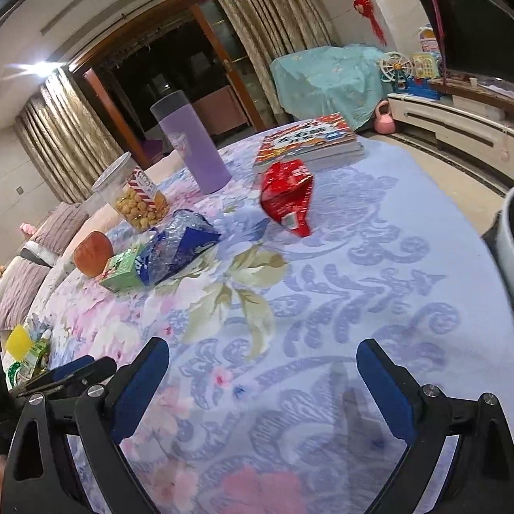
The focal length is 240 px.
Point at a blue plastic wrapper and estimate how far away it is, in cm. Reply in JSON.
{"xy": [188, 234], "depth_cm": 24.8}
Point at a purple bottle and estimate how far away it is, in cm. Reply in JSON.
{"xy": [180, 122], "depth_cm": 32.4}
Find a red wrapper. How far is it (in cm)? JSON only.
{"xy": [287, 182], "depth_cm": 21.2}
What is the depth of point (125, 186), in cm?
37.9
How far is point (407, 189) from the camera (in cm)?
20.3
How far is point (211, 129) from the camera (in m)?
3.18
